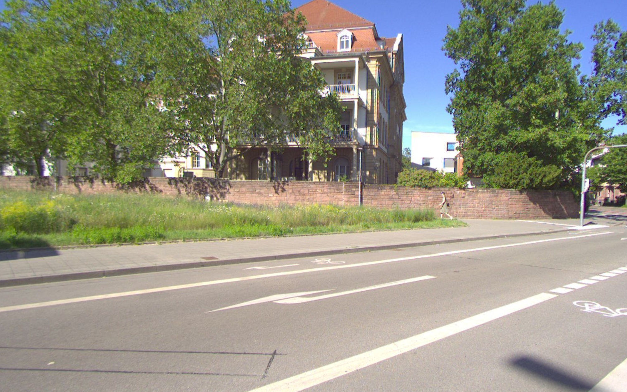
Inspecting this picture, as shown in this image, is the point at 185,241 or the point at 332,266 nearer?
the point at 332,266

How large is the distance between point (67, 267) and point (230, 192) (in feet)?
79.8

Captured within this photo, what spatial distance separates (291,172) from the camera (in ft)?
151

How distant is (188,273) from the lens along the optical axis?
8.36 meters

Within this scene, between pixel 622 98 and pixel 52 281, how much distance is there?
36.9m

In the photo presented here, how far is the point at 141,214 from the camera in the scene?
1347cm

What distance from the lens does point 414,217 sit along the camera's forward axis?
21.6 meters

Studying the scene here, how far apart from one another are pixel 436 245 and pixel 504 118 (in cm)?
2378

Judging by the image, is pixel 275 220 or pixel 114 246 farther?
pixel 275 220

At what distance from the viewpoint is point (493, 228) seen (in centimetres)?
2045

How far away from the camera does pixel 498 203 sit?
31.3 meters

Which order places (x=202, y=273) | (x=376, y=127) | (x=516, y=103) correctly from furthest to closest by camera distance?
(x=376, y=127), (x=516, y=103), (x=202, y=273)

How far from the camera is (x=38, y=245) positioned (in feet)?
32.7

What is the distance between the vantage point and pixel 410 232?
1695 cm

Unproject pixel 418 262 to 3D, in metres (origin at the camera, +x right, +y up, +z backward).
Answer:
(2.63, -1.59, -10.28)

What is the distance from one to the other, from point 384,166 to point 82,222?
40.2 m

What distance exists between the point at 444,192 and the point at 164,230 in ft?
64.6

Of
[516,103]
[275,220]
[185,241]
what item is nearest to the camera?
[185,241]

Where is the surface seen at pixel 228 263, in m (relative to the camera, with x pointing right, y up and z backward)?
(-1.98, -1.52, -9.71)

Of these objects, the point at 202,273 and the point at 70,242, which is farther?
the point at 70,242

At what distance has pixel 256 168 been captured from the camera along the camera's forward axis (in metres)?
46.1

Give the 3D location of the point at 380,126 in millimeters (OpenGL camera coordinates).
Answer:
(7475, 7392, -45855)

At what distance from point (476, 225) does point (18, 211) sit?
773 inches
